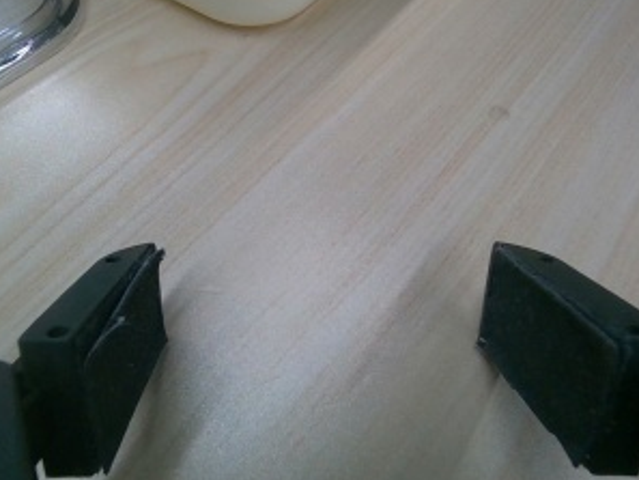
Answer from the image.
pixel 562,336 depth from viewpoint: 7.0 cm.
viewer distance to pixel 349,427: 9.8 cm.
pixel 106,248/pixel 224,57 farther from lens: Pixel 224,57.
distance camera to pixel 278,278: 11.3 cm.
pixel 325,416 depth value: 9.8 cm.
